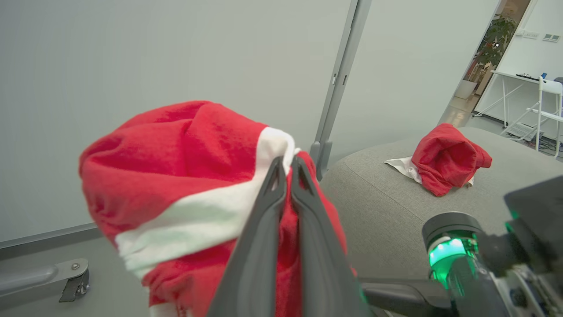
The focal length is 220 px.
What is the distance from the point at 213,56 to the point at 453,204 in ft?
1.96

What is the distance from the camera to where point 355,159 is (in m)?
0.56

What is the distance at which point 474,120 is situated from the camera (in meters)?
3.12

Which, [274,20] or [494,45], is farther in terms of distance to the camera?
[494,45]

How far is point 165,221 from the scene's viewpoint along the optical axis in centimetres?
9.2

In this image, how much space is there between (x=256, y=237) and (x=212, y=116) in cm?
7.4

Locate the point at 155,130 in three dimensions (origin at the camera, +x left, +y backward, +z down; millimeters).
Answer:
(63, -106, -10)

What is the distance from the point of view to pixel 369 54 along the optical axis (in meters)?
0.76

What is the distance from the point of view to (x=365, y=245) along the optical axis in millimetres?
468

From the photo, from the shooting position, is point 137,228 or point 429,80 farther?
point 429,80

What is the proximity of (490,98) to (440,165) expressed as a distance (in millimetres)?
3910

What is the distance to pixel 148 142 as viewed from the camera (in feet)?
0.33

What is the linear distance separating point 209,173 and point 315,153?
0.75 meters

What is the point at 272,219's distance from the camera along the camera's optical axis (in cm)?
7.4

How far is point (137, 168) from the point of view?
9.8 centimetres

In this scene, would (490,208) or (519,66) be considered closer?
(490,208)

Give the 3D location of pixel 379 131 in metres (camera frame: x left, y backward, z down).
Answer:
(-0.468, -1.044, -0.095)

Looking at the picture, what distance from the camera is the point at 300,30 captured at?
0.58 metres

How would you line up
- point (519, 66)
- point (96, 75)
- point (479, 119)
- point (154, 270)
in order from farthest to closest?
1. point (479, 119)
2. point (519, 66)
3. point (96, 75)
4. point (154, 270)

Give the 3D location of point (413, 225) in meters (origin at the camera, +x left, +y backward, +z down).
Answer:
(-0.247, -0.404, 0.142)

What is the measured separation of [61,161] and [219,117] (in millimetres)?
542

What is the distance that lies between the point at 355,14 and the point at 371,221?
611 mm

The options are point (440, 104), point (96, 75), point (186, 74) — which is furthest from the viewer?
point (440, 104)
